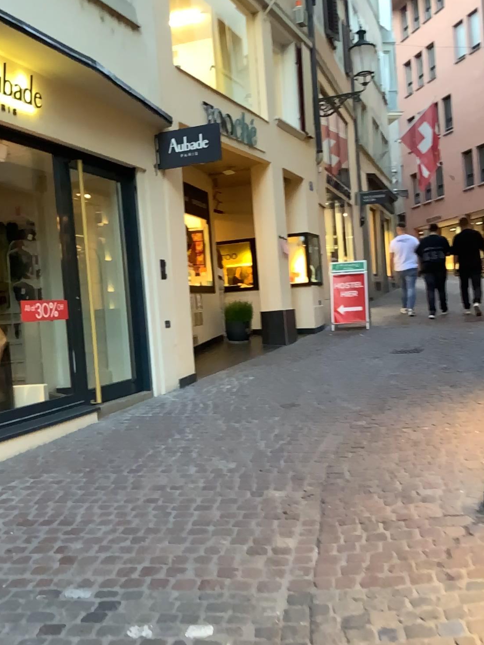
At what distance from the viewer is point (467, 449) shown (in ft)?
13.6

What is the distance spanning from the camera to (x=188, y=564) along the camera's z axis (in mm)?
3015

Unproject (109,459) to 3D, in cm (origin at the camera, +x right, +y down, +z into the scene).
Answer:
(-86, 89, 462)

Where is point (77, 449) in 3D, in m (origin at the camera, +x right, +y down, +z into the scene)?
(-1.14, 0.88, 4.92)

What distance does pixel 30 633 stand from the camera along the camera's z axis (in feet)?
8.26

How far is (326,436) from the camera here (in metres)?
4.81

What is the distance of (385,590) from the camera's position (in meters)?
2.62

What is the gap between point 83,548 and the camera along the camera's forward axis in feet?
10.7

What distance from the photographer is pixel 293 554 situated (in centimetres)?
302

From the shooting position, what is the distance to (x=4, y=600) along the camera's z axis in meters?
2.79

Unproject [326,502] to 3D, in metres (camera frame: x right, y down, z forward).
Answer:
(0.43, 0.92, 3.59)

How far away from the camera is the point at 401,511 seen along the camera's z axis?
334 cm
